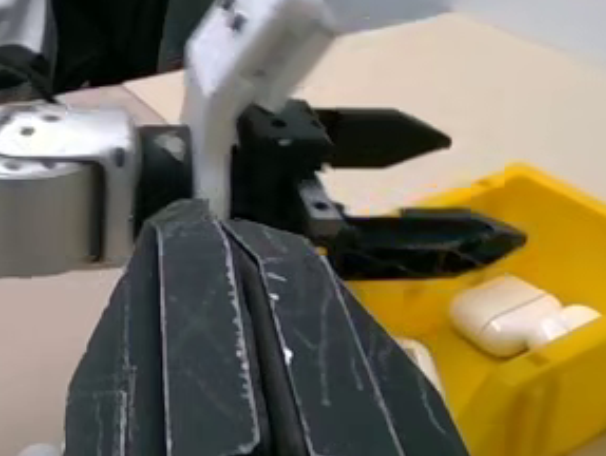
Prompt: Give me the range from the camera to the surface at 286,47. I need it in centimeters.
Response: Depth: 26.2 centimeters.

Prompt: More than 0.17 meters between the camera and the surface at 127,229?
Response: yes

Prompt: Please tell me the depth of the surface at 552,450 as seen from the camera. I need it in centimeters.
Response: About 36.4 centimeters from the camera.

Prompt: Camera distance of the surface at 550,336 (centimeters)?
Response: Looks like 41.0 centimeters.

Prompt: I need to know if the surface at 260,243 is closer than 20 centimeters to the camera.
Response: yes

